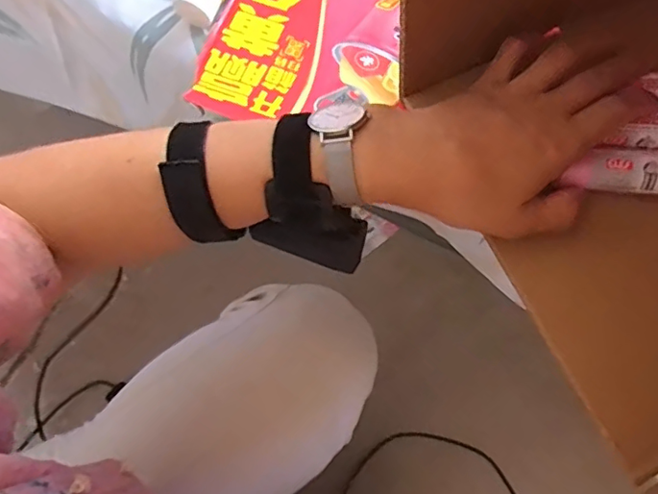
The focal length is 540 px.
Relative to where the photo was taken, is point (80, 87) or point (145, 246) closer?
point (145, 246)

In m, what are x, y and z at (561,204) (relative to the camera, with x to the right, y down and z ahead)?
(0.136, -0.025, 0.298)

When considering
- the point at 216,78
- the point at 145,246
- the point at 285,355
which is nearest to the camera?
the point at 145,246

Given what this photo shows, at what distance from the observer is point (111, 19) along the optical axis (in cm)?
42.1

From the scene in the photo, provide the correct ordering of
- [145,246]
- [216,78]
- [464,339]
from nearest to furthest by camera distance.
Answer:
[145,246] → [216,78] → [464,339]

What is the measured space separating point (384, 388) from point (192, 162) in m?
0.558

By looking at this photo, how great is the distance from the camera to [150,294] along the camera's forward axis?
830mm

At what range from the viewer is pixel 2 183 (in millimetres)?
307

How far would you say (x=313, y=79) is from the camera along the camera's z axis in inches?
15.11

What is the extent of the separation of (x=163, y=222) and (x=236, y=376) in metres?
0.158

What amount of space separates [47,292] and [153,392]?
0.522ft

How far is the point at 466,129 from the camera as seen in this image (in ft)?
0.964

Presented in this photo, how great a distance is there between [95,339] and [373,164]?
672 mm

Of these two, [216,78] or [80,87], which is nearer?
[216,78]

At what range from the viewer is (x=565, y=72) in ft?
1.008

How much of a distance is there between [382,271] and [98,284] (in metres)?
0.415

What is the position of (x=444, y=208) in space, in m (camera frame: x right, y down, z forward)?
(0.065, -0.021, 0.292)

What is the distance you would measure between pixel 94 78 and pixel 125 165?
215mm

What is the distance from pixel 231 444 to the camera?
439 mm

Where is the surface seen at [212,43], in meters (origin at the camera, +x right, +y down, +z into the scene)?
(-0.079, -0.143, 0.399)

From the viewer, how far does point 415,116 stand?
0.296 m

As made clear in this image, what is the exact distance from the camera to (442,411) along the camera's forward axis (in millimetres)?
759

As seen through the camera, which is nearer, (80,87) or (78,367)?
(80,87)
